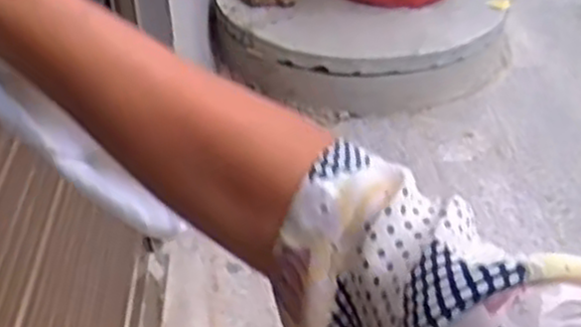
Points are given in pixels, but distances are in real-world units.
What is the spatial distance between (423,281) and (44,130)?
0.745ft

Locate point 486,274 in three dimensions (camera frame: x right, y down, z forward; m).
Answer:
(0.072, 0.041, 0.289)

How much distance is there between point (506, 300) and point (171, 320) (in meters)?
0.81

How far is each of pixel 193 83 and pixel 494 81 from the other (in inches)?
52.55

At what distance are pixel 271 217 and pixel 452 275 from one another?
0.10 meters

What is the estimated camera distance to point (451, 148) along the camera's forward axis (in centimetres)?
139.5

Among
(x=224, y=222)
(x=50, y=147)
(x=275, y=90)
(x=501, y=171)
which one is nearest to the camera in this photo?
(x=224, y=222)

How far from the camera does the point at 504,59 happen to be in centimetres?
165.1

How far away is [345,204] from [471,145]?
110.0 centimetres

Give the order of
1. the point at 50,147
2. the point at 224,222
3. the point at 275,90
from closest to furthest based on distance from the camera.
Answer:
the point at 224,222
the point at 50,147
the point at 275,90

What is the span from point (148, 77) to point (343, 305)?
13.7cm

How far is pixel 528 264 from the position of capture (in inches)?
11.41

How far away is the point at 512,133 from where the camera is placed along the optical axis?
1451 mm

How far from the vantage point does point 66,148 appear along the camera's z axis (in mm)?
431

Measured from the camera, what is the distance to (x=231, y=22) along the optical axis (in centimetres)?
152.5

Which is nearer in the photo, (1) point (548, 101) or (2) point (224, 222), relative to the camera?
(2) point (224, 222)

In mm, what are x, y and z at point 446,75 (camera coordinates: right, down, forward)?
(299, -170, 1500)

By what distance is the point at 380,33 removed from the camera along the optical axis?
147.4 cm

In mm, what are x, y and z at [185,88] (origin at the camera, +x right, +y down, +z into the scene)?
(-48, -34, 353)

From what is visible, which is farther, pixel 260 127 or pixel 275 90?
pixel 275 90

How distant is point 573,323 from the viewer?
26.8cm

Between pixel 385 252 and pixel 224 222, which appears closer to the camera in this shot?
pixel 385 252

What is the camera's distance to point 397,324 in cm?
30.6
